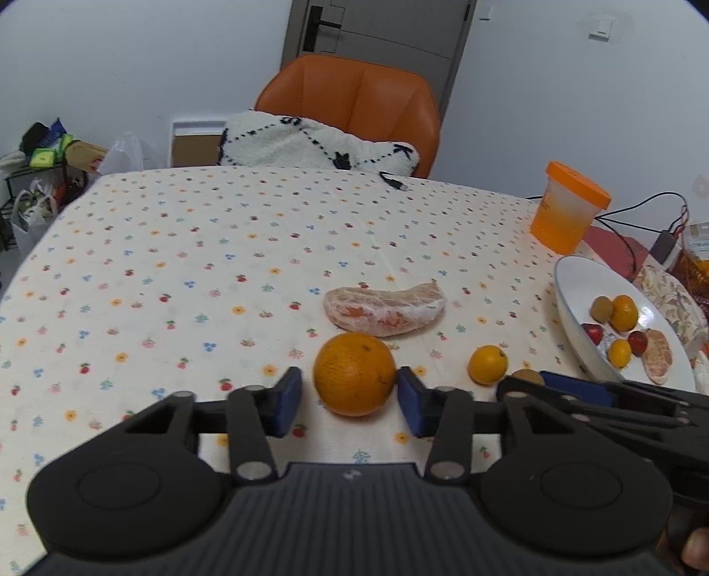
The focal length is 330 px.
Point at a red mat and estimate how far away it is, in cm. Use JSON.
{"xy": [620, 248], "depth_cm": 50.2}
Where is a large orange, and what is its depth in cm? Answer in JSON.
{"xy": [355, 374], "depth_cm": 13.9}
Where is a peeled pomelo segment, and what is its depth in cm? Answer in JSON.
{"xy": [385, 308], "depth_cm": 19.6}
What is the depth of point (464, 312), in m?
0.243
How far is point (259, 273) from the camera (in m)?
0.230
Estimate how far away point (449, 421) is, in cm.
8.1
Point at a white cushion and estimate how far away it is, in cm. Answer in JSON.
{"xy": [310, 143], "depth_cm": 68.7}
